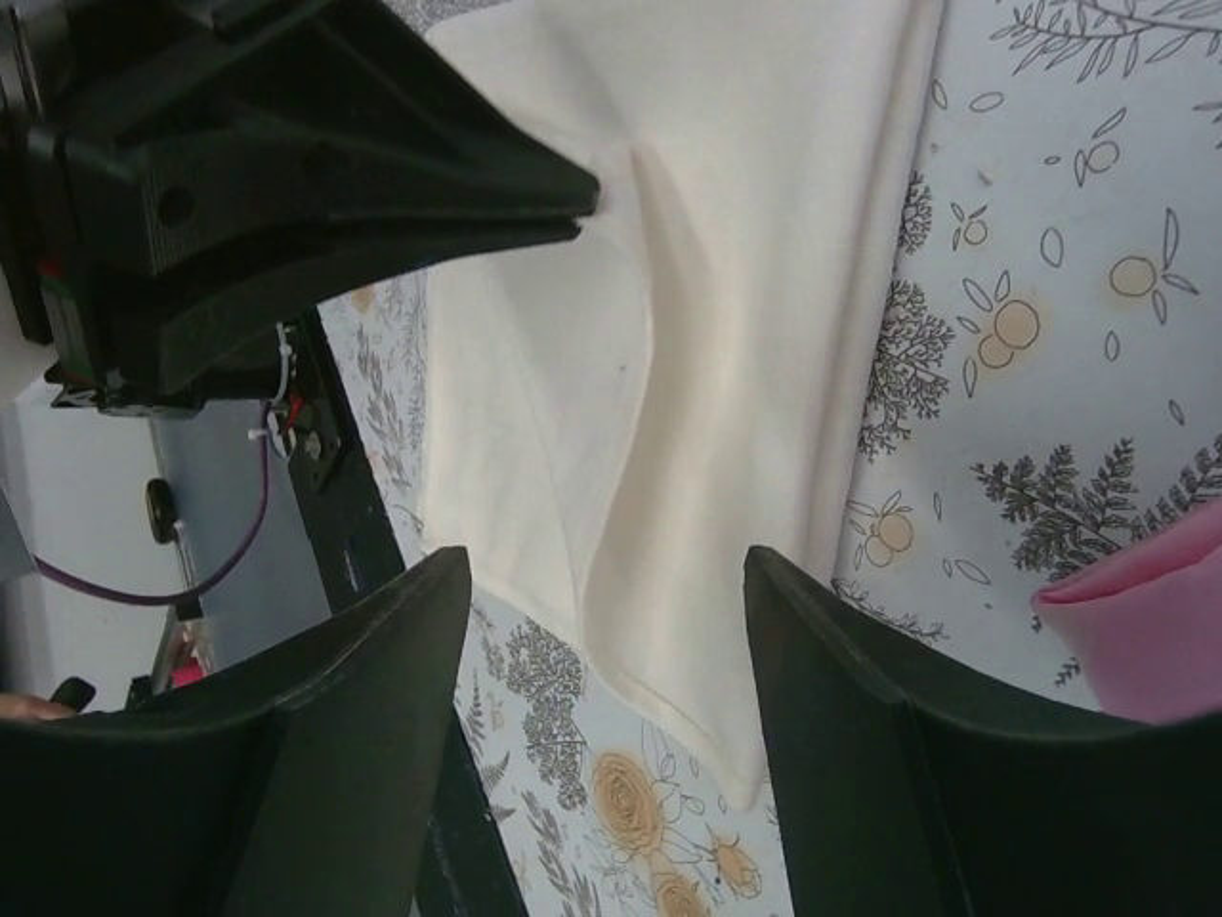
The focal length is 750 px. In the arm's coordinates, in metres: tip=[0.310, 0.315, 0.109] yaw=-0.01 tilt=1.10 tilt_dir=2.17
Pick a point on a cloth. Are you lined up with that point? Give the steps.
Cloth: at (663, 363)
Spot straight below the gripper: (850, 523)
Gap right in the picture: about -0.069 m
Gap up in the picture: about 0.048 m
Picture right, in the arm's axes = (cos(yaw), sin(yaw)) = (cos(-0.01), sin(-0.01)) = (1.000, -0.010)
Picture up, in the arm's axes = (-sin(yaw), cos(yaw)) = (0.010, 1.000)
Move = gap right * picture right + gap up * picture up = -0.069 * (1.000, -0.010) + 0.048 * (0.010, 1.000) = (-0.069, 0.049) m
New position = tip + move = (0.310, 0.315) + (-0.069, 0.049) = (0.241, 0.364) m
Length of the move = sqrt((-0.069)^2 + 0.049^2) = 0.085 m
Lined up (within 0.02 m)? 0.085 >= 0.02, so no
